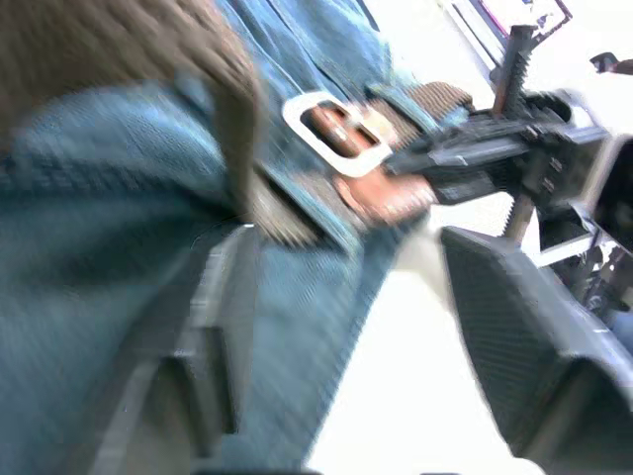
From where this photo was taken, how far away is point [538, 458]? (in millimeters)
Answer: 67
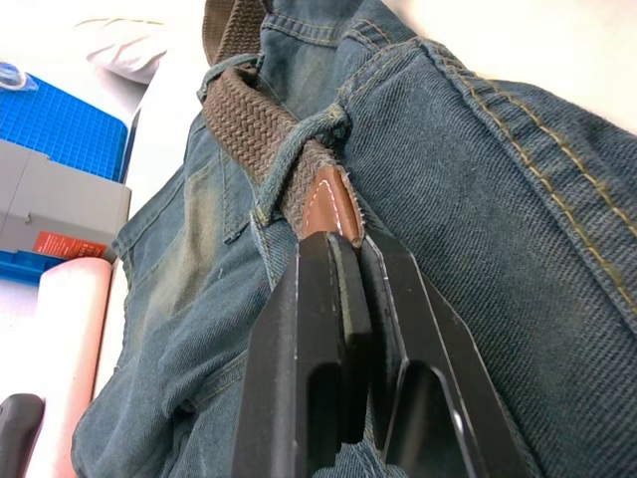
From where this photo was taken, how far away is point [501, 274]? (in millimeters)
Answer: 87
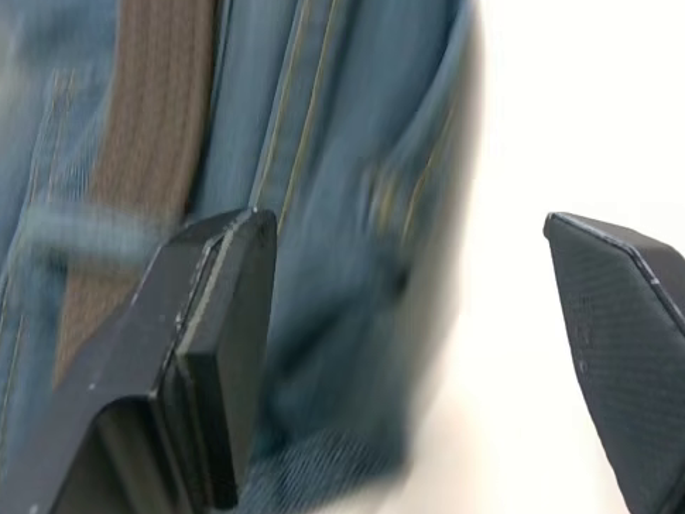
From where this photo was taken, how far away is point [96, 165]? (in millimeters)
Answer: 145
